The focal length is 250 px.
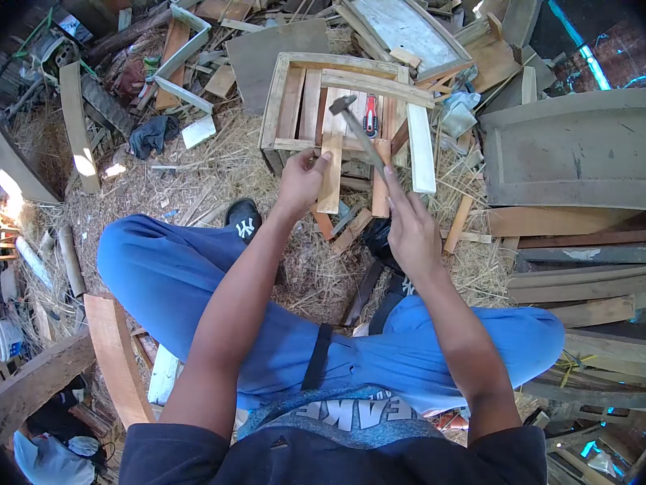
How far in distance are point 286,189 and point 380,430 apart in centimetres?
35.7

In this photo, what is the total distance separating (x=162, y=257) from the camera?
0.318m

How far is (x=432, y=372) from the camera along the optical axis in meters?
0.370

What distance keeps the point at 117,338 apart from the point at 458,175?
0.997m

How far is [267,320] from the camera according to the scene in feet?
1.309

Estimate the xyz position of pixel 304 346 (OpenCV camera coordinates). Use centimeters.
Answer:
(-3.2, 17.6, 39.8)

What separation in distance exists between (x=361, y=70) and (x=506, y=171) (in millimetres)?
574

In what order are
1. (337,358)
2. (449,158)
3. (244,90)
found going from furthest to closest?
(449,158) > (244,90) > (337,358)

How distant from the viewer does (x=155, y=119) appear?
66.7cm

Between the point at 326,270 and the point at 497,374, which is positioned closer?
the point at 497,374

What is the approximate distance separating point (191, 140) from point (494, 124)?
1.057 meters

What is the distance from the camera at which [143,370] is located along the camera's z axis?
0.695 m

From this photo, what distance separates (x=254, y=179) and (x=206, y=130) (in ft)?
0.862

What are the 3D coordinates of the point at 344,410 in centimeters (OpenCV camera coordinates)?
(2.8, 22.4, 27.9)

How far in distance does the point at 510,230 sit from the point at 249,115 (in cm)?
95.9

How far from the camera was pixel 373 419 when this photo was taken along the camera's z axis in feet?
0.820

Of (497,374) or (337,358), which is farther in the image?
(337,358)

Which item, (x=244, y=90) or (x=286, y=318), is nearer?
(x=286, y=318)

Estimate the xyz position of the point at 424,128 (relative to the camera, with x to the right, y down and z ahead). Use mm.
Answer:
(126, -144, 271)

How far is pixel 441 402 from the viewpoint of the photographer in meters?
0.368

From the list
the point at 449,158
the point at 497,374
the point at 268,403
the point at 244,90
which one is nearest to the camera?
the point at 497,374

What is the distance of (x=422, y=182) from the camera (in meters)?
0.255

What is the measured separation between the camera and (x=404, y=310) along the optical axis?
0.610 m
